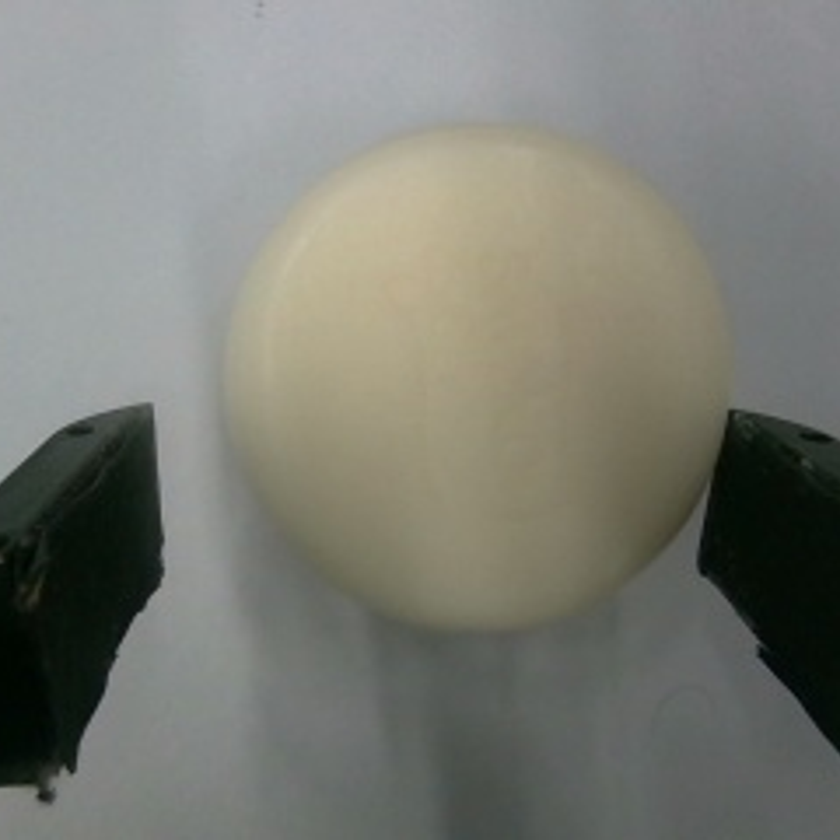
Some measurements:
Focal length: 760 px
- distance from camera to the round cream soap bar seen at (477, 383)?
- I'd say 3.6 in.
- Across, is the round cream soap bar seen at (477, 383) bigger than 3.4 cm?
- Yes.
